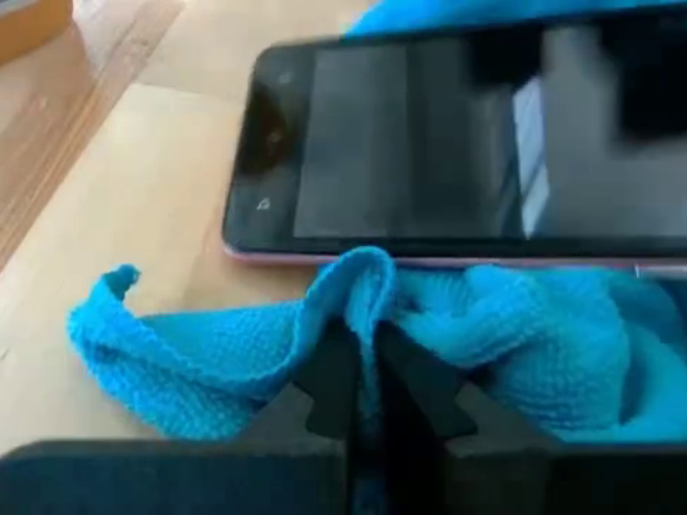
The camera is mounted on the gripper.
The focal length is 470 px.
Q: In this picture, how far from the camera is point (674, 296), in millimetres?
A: 111 mm
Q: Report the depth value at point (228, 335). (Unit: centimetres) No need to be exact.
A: 10 cm
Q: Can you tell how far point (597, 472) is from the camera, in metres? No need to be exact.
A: 0.04 m
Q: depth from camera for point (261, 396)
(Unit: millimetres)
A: 92 mm
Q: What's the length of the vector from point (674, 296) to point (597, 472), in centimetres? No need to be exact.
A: 9 cm
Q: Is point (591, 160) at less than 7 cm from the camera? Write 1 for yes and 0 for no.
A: 0
